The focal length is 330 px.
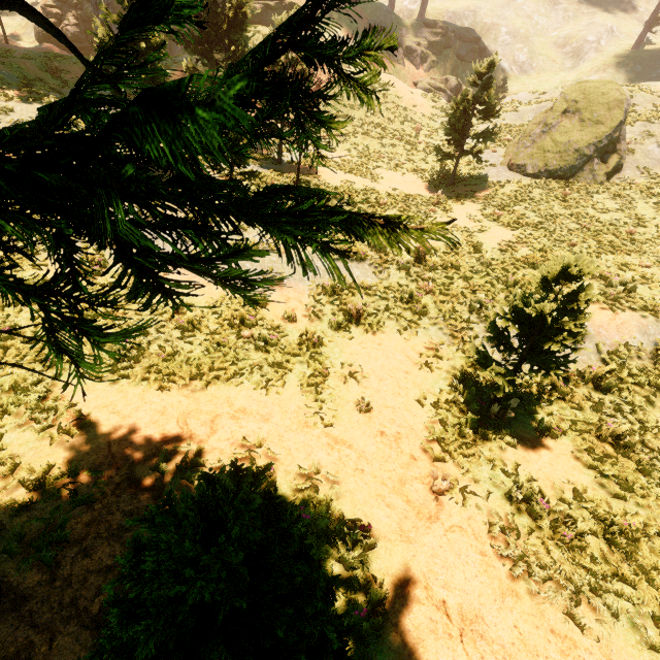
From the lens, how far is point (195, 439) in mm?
6102

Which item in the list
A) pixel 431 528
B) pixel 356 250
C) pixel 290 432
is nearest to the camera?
pixel 431 528

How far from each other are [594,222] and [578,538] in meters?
14.8

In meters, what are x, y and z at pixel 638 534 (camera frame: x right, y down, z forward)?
(4.82, 3.19, 5.15)

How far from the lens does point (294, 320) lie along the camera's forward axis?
963cm

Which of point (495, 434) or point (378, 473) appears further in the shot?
point (495, 434)

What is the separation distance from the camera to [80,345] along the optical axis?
1.56 m

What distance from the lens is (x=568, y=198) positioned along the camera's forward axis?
54.8 feet

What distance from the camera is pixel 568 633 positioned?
4273 mm

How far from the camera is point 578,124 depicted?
18094 mm

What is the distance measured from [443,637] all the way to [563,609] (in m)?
1.72

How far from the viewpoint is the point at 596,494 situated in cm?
590

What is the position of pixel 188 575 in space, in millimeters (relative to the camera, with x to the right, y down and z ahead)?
(-629, 1091, 1464)

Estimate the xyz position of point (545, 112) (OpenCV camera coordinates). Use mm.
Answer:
(13153, -13280, 20188)

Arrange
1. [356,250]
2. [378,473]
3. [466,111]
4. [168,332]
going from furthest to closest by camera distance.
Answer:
[466,111] → [356,250] → [168,332] → [378,473]

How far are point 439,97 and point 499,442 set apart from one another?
1243 inches

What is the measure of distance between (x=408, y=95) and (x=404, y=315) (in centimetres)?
2545

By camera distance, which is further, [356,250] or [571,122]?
[571,122]

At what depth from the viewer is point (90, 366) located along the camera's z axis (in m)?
1.56

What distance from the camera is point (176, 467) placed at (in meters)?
5.58

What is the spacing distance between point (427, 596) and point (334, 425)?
10.1 ft

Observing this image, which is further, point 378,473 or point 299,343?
point 299,343

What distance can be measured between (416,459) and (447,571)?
6.04 feet
